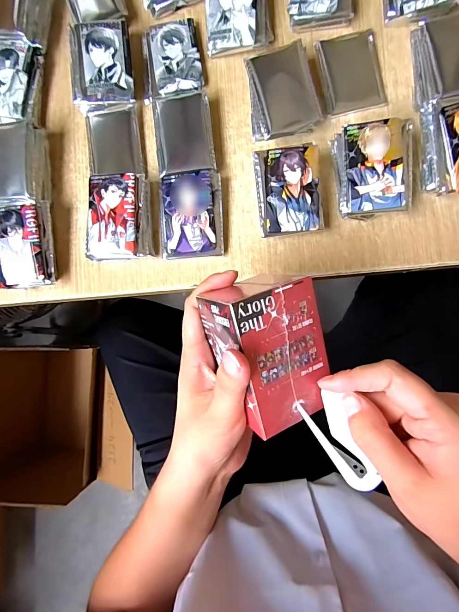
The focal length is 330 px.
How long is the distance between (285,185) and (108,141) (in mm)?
208

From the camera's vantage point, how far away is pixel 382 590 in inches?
10.13

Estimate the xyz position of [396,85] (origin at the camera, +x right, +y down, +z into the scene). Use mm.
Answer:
(185, -244, 363)

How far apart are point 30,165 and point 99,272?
5.44 inches

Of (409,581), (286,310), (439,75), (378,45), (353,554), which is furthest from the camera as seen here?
(378,45)

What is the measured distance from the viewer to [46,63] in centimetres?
39.2

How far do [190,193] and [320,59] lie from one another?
0.212 meters

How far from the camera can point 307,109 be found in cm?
33.7

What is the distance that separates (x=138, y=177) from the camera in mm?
348

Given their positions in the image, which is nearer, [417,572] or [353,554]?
[417,572]

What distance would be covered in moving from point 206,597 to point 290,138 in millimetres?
434

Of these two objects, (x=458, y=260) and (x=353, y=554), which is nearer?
(x=353, y=554)

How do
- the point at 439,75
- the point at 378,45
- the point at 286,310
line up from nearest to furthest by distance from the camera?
the point at 286,310 < the point at 439,75 < the point at 378,45

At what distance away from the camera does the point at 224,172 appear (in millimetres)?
371

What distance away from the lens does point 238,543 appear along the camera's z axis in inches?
11.70

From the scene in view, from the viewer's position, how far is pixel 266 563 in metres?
0.280

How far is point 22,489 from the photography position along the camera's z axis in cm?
84.7

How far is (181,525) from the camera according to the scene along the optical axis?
280 mm

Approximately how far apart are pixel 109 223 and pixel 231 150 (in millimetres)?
159

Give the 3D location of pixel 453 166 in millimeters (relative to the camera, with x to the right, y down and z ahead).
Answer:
(220, -137, 323)

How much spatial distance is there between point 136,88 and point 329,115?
0.223m

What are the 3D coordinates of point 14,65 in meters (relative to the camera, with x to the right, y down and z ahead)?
(-0.246, -0.275, 0.376)
